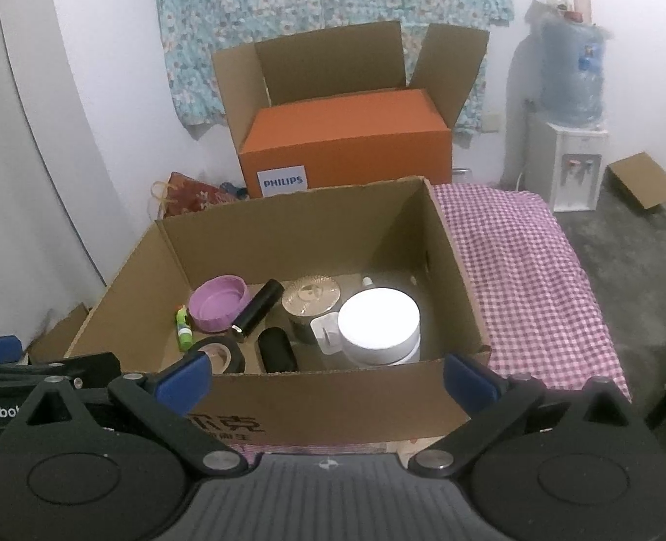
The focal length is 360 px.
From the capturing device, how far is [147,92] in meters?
1.085

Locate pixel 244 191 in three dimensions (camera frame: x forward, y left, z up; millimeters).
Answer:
(1425, 358, 321)

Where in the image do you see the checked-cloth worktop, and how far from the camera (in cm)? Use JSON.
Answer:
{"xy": [526, 266], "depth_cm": 38.0}

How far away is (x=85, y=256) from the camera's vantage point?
1135 mm

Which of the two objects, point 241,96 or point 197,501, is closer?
point 197,501

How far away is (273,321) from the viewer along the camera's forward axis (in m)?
0.380

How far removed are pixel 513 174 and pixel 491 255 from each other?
1.241 meters

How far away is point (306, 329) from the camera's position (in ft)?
1.102

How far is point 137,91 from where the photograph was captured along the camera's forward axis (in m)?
1.030

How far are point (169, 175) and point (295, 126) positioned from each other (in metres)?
0.743

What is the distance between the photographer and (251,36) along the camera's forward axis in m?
1.132

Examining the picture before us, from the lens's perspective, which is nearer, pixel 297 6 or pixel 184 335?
pixel 184 335

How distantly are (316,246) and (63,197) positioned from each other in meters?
1.083

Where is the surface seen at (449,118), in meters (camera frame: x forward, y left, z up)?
(0.650, -0.231, 0.298)

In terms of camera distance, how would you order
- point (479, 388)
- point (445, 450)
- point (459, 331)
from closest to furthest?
point (445, 450)
point (479, 388)
point (459, 331)

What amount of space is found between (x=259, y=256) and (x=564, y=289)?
1.131 ft

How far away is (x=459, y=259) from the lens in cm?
24.4

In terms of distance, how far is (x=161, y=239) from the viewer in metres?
0.389
